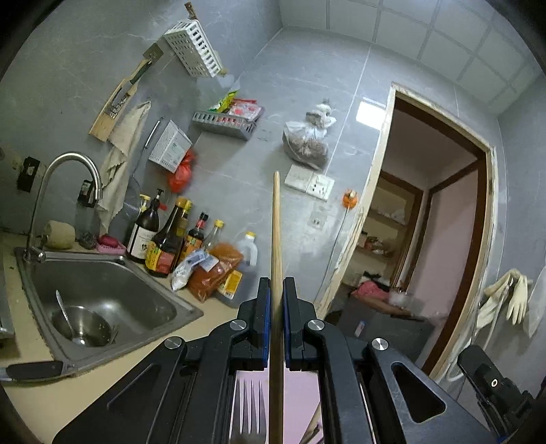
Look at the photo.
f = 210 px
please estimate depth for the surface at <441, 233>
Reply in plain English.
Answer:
Measured from the camera, the surface at <441, 233> is 50.7 inches away.
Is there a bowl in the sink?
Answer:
Yes, a metal one.
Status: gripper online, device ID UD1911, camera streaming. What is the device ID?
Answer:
The device ID is UD1911.
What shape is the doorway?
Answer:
Rectangular
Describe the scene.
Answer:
A tilted view of a kitchen shows a metal sink on the left, with bottles and bags along the counter beside a grey wall. Black gripper jaws at the bottom are around a long wooden stick, with a fork next to it. An open doorway on the right leads to another room.
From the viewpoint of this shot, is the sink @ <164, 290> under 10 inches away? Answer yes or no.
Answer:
No.
